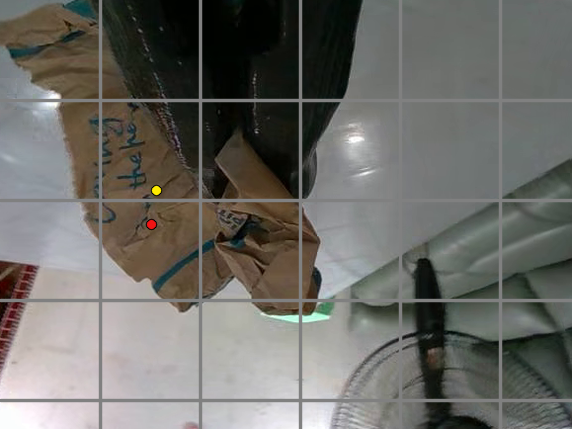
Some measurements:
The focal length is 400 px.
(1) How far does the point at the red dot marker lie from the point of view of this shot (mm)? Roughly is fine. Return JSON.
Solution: {"value_mm": 122}
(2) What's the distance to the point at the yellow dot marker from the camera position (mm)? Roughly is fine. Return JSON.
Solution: {"value_mm": 118}
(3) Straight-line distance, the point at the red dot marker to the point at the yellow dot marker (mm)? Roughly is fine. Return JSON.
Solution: {"value_mm": 12}
